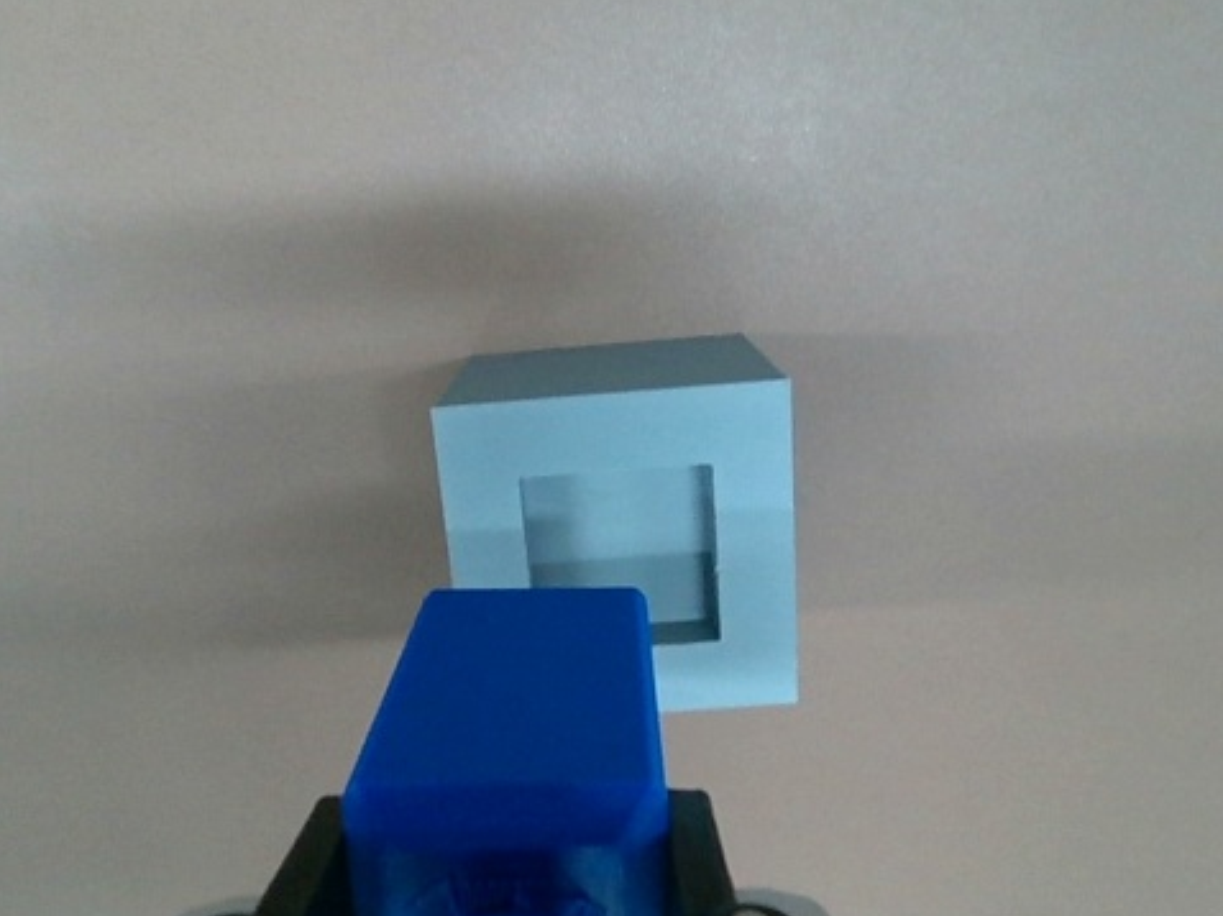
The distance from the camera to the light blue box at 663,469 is 25.8cm.
